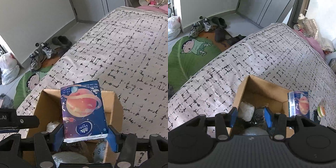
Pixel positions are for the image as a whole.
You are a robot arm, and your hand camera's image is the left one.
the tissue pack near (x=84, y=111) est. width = 4.5cm
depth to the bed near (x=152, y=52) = 36.0cm
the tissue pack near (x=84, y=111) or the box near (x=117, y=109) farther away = the box
